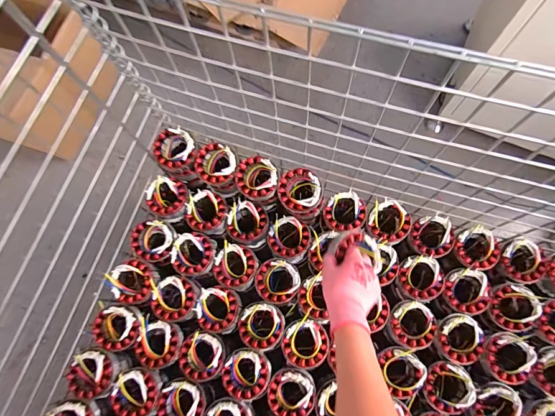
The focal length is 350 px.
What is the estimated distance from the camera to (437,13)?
4.352 feet

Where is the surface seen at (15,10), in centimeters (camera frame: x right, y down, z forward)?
(-27.4, -20.7, 37.5)

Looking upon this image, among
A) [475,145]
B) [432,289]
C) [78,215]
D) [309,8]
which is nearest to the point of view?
[475,145]

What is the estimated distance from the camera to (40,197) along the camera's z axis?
475 mm

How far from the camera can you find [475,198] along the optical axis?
1.956ft

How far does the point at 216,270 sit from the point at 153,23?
0.43 m

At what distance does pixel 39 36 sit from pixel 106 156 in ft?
0.67

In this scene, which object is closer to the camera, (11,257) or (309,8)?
(11,257)

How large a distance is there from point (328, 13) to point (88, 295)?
1.00 metres

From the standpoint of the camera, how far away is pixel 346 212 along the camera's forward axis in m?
0.76

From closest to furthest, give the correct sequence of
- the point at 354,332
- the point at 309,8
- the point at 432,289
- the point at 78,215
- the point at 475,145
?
1. the point at 354,332
2. the point at 475,145
3. the point at 78,215
4. the point at 432,289
5. the point at 309,8

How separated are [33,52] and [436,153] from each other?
0.53 m

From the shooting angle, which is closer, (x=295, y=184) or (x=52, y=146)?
(x=52, y=146)

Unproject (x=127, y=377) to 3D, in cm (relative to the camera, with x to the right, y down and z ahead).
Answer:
(-27.3, 30.9, 63.0)

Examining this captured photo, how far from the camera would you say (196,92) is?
1.815 feet

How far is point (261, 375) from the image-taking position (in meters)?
0.63

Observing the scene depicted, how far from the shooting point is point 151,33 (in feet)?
1.50

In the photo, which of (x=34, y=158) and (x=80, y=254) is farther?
(x=80, y=254)

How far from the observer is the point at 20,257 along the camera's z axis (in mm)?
473

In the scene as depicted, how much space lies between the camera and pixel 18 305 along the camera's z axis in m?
0.49

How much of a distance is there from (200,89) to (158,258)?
0.35m

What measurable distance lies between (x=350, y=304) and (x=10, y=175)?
17.72 inches

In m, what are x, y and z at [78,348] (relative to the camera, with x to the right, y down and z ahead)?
(-0.368, 0.261, 0.643)
